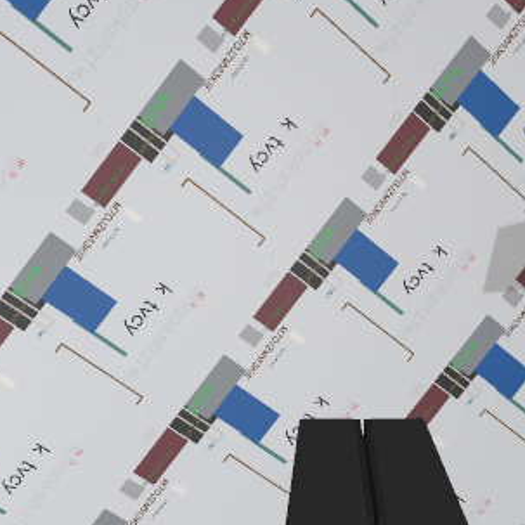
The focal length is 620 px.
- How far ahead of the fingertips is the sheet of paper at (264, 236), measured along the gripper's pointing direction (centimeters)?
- Roughly 6.8 centimeters
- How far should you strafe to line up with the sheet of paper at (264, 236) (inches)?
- Left: 0.8 inches
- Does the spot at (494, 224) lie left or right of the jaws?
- Right
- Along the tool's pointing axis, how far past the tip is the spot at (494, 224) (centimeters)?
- Roughly 7.8 centimeters
